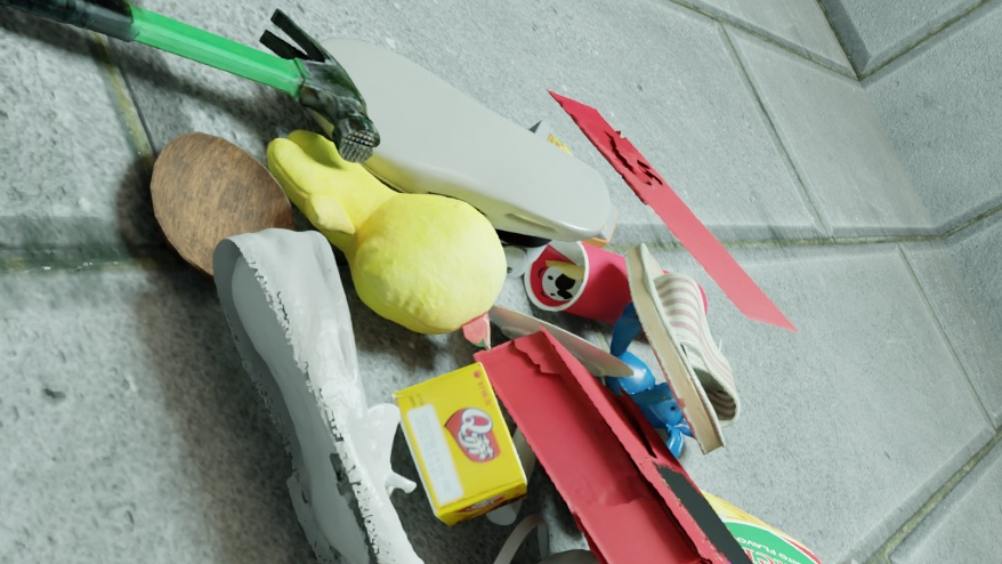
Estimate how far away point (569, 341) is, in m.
0.84
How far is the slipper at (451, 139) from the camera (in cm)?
84.4
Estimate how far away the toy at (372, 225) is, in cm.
75.6
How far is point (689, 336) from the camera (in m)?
0.81
